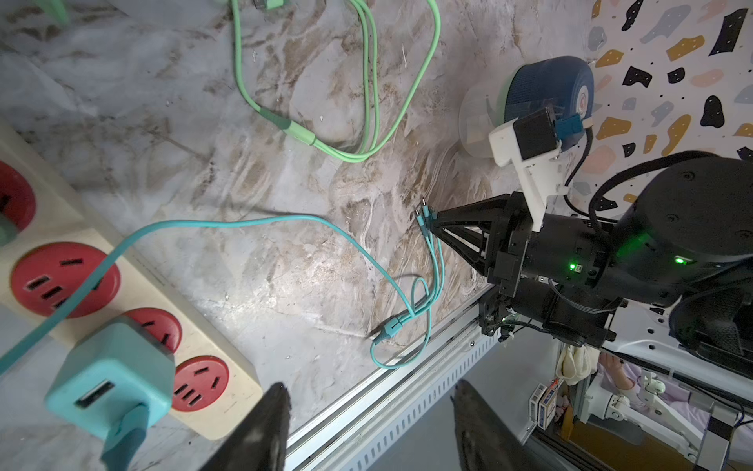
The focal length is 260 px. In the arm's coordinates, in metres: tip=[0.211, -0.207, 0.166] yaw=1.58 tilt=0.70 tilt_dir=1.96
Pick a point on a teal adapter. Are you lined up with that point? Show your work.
Teal adapter: pixel (111, 391)
Going straight down, the gripper lands at: (254, 276)
Offset right in the picture: about -0.078 m
Offset up in the picture: about -0.010 m
Picture right, in the arm's axes = (cos(yaw), sin(yaw)) = (cos(1.58), sin(1.58)) = (-0.009, 1.000)
Picture up, in the arm's axes = (-sin(yaw), cos(yaw)) = (-1.000, -0.009)
Move = offset right * picture right + offset up * picture up = -0.078 * (-0.009, 1.000) + (-0.010) * (-1.000, -0.009) = (0.011, -0.078) m
Goal = tip + move = (0.211, -0.207) + (0.011, -0.078) = (0.222, -0.285) m
Distance to move = sqrt(0.011^2 + (-0.078)^2) = 0.079 m
Lined up (within 0.02 m)? 0.079 >= 0.02, so no
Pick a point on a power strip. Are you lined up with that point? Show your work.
Power strip: pixel (64, 221)
Going straight down, the gripper lands at: (254, 276)
Offset right in the picture: about -0.089 m
Offset up in the picture: about 0.054 m
Picture right, in the arm's axes = (cos(yaw), sin(yaw)) = (cos(1.58), sin(1.58)) = (-0.009, 1.000)
Picture up, in the arm's axes = (-sin(yaw), cos(yaw)) = (-1.000, -0.009)
Move = offset right * picture right + offset up * picture up = -0.089 * (-0.009, 1.000) + 0.054 * (-1.000, -0.009) = (-0.053, -0.089) m
Goal = tip + move = (0.211, -0.207) + (-0.053, -0.089) = (0.158, -0.296) m
Distance to move = sqrt((-0.053)^2 + (-0.089)^2) = 0.104 m
Lined up (within 0.02 m)? 0.104 >= 0.02, so no
